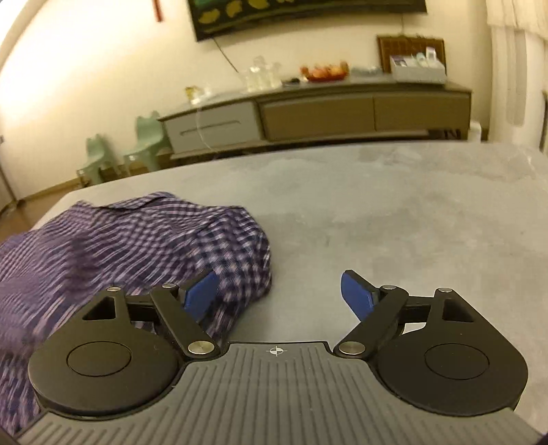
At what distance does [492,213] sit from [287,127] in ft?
3.872

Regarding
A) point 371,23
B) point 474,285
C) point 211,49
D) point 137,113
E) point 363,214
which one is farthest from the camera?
point 137,113

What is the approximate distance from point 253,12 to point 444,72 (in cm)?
112.5

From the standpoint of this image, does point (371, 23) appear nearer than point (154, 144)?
Yes

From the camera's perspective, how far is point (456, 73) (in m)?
1.086

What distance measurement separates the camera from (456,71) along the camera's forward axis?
107.6cm

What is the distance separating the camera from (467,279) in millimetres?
192

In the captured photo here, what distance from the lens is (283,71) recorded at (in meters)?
1.405

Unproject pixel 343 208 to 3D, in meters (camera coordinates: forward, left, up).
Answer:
(0.319, -0.081, 0.020)

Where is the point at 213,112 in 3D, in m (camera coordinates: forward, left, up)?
(1.358, 0.379, 0.651)

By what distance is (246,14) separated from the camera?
114.5 cm

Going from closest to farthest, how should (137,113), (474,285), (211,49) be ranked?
(474,285), (211,49), (137,113)

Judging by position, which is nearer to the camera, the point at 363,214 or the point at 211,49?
the point at 363,214

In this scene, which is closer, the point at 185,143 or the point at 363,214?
the point at 363,214

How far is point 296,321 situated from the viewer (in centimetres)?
19.9

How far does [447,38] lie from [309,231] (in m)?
1.645

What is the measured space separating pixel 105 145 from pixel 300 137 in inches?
78.26

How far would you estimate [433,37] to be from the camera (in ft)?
3.304

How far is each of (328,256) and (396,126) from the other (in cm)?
113.8

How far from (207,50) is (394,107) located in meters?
1.261

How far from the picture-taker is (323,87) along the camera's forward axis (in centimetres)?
113.8

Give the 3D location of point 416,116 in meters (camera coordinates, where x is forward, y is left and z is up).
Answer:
(1.055, -0.680, 0.532)

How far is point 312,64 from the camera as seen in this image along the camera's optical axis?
1340 mm
